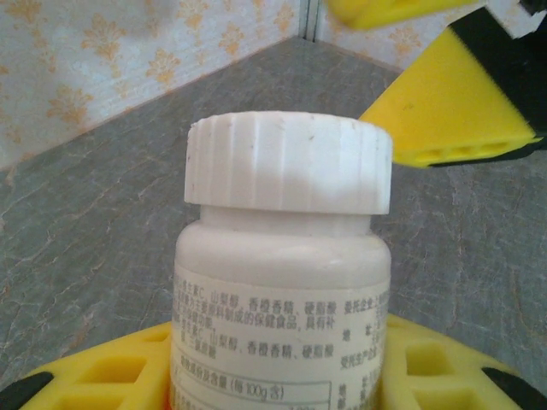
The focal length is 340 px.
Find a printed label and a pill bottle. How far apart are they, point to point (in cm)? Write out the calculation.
Printed label: pixel (255, 348), depth ≈ 5.2 cm
Pill bottle: pixel (279, 296), depth ≈ 5.2 cm
Offset across the image ≈ 0.9 cm
Depth offset = 5.2 - 5.2 = 0.0 cm
Straight-line distance = √(offset across the image² + depth offset²) = √(0.9² + 0.0²) = 0.9 cm
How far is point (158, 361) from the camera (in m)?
0.07
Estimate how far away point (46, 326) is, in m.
0.27
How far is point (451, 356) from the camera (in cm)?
6.4
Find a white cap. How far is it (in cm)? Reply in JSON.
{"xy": [270, 160], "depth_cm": 5.2}
